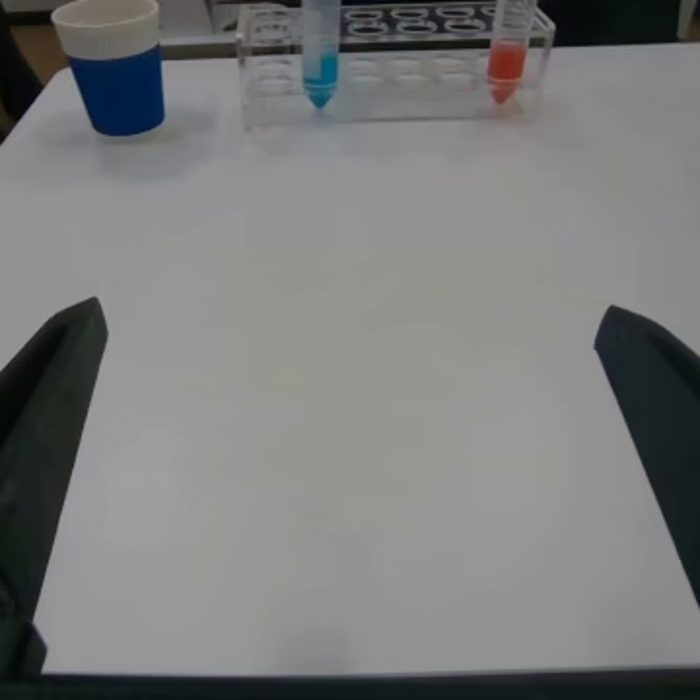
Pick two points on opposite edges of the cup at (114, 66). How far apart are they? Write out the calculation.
Actual span ≈ 6.3 cm
Endpoints: (73, 69), (161, 64)
Apparent span = sqrt((161 - 73)^2 + (69 - 64)^2) = 88 px
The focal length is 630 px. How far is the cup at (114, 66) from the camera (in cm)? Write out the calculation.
Distance from the camera = focal length * actual span / apparent span = 630 * 6.3 / 88 = 45.1 cm
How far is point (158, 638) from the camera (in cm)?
22.1
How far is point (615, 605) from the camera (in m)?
0.224
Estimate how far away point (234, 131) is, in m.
0.506
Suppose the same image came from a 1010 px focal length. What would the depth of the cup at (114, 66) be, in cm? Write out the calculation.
Distance from the camera = focal length * actual span / apparent span = 1010 * 6.3 / 88 = 72.3 cm
